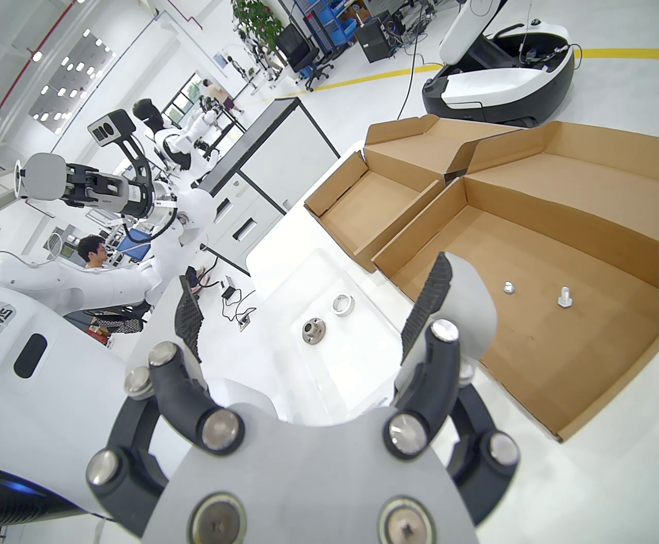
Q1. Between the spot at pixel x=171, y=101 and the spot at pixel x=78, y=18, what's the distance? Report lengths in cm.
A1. 186cm

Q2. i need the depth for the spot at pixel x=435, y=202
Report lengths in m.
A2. 0.43m

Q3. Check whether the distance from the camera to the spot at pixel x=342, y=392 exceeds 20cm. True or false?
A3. True

